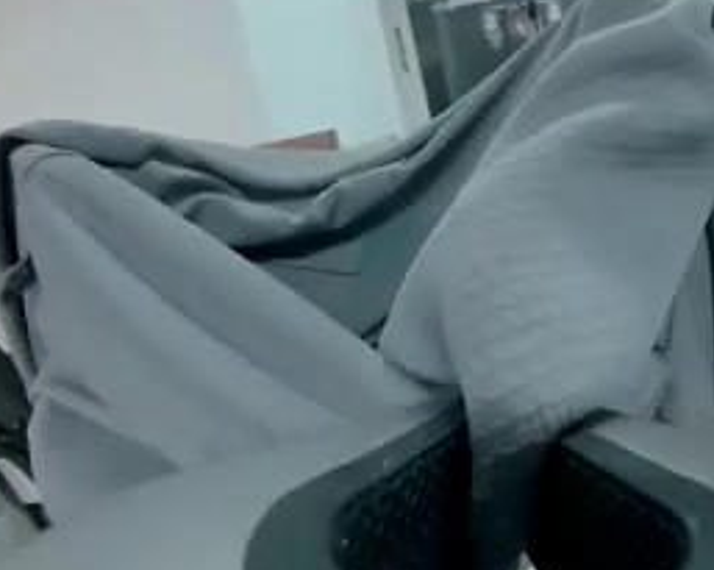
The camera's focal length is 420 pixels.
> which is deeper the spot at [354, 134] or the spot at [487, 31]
spot at [487, 31]
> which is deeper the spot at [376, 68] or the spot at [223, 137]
spot at [376, 68]
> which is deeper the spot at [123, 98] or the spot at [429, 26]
spot at [429, 26]
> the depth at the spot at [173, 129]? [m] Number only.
1.13
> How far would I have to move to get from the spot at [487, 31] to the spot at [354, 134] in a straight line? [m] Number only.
2.21
